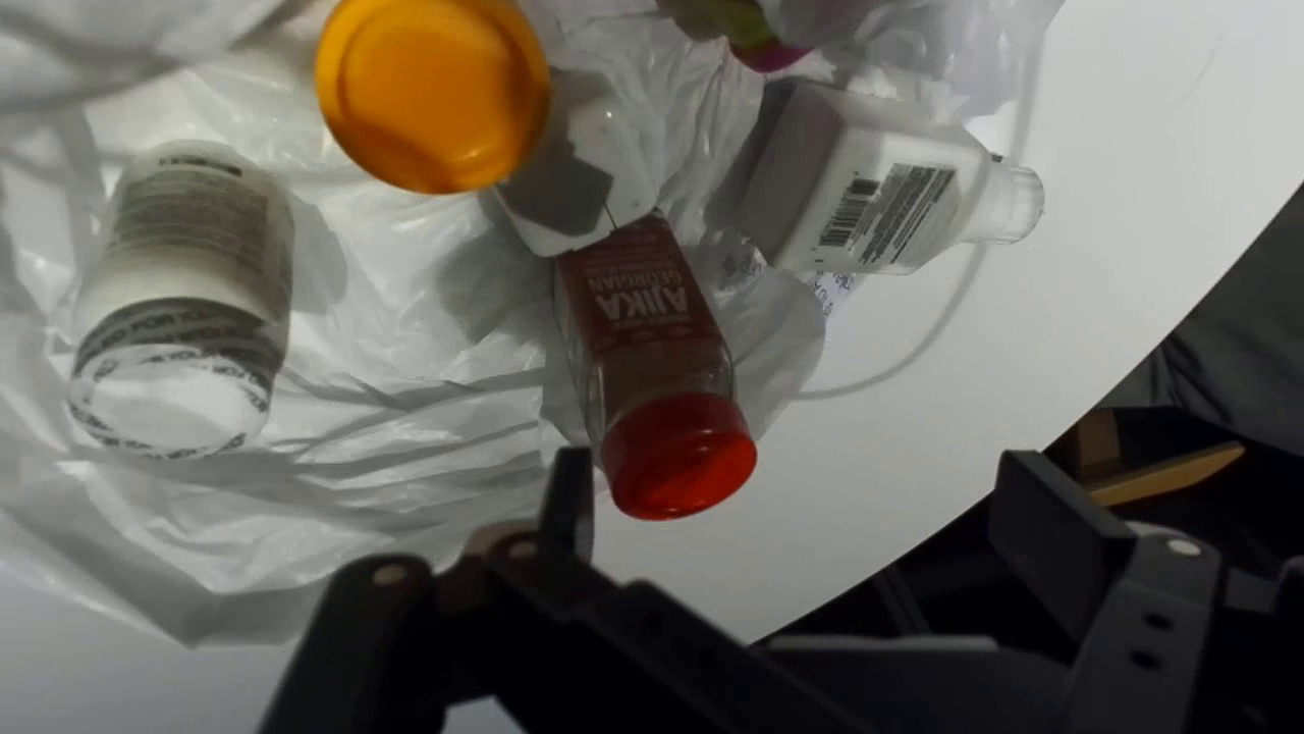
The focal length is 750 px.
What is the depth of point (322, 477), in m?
0.269
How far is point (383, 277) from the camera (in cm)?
25.6
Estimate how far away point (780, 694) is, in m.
0.076
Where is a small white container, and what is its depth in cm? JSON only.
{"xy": [880, 187], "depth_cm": 25.3}
